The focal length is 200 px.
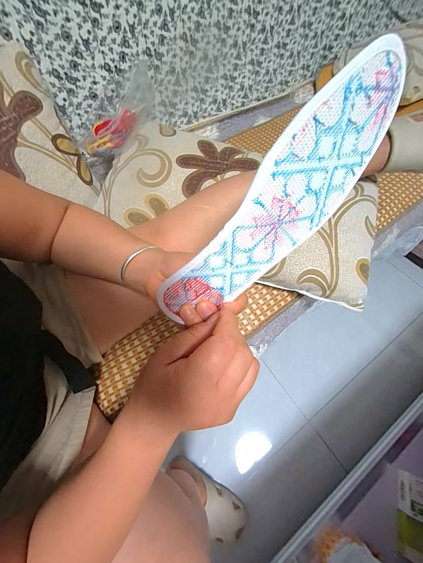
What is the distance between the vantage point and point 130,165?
0.450 metres

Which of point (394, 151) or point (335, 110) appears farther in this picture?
point (394, 151)

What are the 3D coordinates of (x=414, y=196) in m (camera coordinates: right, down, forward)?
(0.584, -0.245, 0.582)

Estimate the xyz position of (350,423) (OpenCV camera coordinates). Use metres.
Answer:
(0.509, 0.518, 0.738)

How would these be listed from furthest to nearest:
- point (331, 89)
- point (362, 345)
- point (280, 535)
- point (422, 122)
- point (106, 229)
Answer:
point (362, 345), point (280, 535), point (422, 122), point (106, 229), point (331, 89)

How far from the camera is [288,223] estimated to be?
162 millimetres

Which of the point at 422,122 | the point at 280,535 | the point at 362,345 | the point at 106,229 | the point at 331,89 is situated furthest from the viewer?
the point at 362,345

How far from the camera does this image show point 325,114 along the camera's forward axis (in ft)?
0.406

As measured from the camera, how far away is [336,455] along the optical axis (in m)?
0.661

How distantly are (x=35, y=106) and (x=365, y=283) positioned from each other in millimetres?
752

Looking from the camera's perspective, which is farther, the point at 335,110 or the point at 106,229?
the point at 106,229

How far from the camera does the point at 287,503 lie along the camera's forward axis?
631mm

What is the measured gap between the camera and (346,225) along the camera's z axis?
0.388 meters

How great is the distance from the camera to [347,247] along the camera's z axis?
1.255ft

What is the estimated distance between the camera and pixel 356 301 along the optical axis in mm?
398

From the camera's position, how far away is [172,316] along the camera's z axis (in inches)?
8.09

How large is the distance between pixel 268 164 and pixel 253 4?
90.2 cm

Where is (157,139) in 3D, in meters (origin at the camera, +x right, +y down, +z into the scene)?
(-0.125, -0.329, 0.467)

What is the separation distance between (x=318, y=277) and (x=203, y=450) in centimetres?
70.6

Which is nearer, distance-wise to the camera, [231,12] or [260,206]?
[260,206]

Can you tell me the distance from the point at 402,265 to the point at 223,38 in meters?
1.100

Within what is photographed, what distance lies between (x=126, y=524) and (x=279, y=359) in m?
0.696

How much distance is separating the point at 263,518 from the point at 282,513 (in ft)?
0.197
